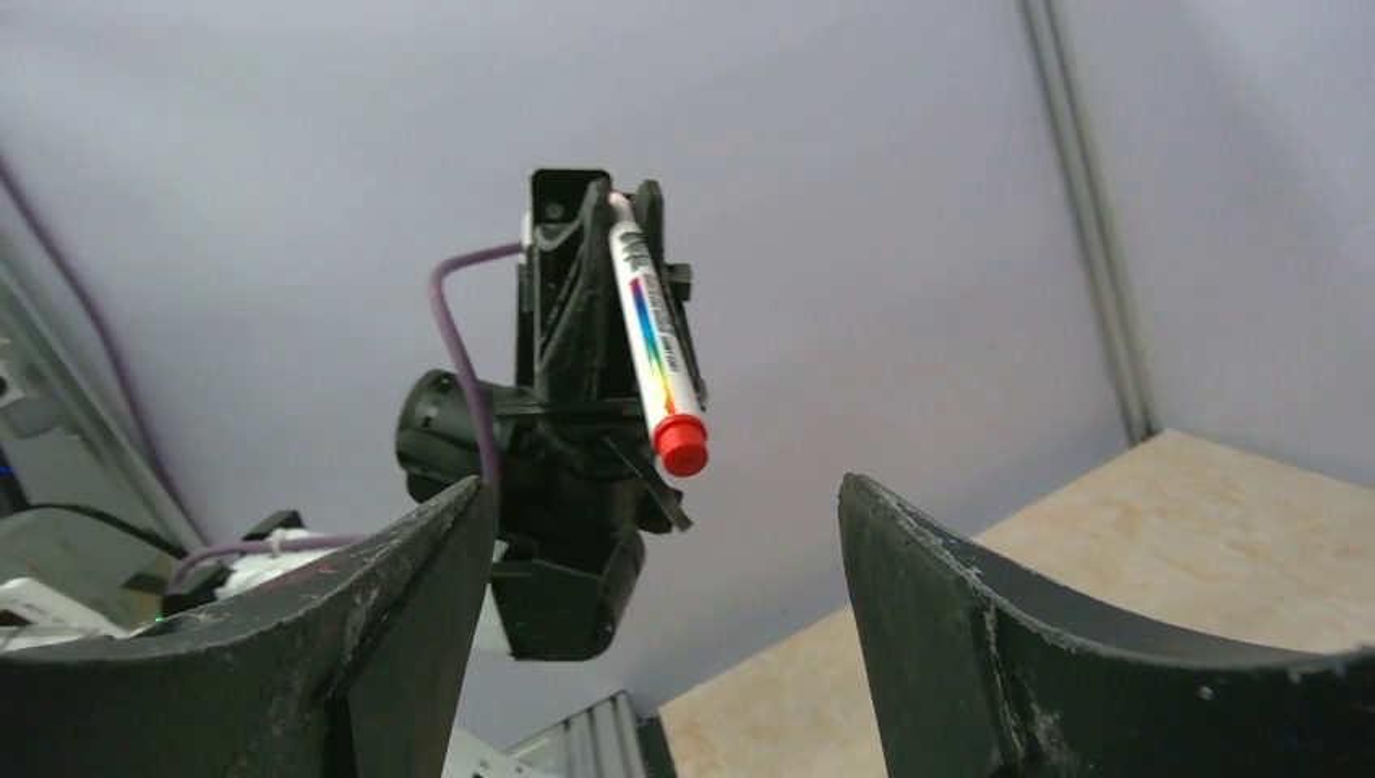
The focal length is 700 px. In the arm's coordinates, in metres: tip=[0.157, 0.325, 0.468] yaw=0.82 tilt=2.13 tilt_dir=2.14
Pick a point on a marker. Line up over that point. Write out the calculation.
Marker: pixel (675, 425)
Spot straight below the gripper: (669, 490)
Offset right in the image ≈ 0.008 m
Offset up in the image ≈ -0.012 m (measured in the arm's xy plane; from this camera angle, the point appears above the landing spot)
Image right, in the arm's axes = (cos(yaw), sin(yaw)) = (cos(0.82), sin(0.82)) = (0.682, 0.731)
Image up, in the arm's axes = (-sin(yaw), cos(yaw)) = (-0.731, 0.682)
Move = offset right × image right + offset up × image up = 0.008 × (0.682, 0.731) + (-0.012) × (-0.731, 0.682) = (0.014, -0.002) m
Target = tip + move = (0.157, 0.325) + (0.014, -0.002) = (0.171, 0.323) m
Length of the move = √(0.014² + (-0.002)²) = 0.014 m
Lined up before the move (within 0.02 m)? 0.014 < 0.02, so yes
